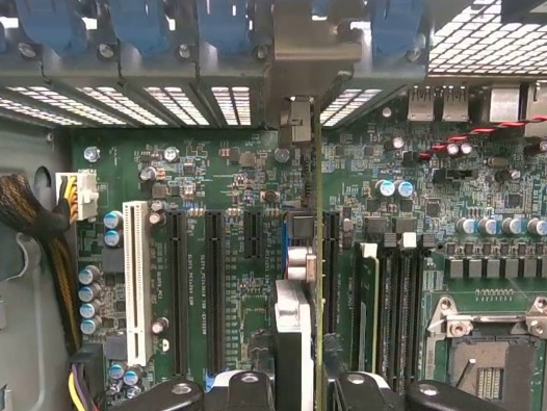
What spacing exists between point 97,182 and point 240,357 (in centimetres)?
12.4

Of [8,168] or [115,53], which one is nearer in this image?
[115,53]

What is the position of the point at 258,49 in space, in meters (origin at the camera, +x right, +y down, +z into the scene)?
(-0.004, -0.041, 0.109)

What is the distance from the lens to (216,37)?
3.97 inches

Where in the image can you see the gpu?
(291, 364)

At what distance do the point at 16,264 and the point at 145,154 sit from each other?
8.1 cm

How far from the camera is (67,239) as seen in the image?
21.1 centimetres

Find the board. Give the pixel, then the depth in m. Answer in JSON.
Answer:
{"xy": [220, 176], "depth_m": 0.221}

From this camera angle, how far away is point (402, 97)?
0.21m

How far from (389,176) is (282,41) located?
0.14 metres

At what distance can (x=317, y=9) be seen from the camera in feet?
0.34

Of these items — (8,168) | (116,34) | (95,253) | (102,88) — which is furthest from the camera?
(95,253)

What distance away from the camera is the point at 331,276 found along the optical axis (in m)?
0.22

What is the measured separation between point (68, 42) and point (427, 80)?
157 millimetres

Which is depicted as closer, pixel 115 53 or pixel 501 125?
pixel 115 53

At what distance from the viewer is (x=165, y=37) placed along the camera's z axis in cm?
10.3

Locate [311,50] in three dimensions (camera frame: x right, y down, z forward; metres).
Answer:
(0.009, -0.039, 0.103)

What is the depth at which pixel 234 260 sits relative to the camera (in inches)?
8.80

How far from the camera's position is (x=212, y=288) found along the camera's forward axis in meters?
0.22
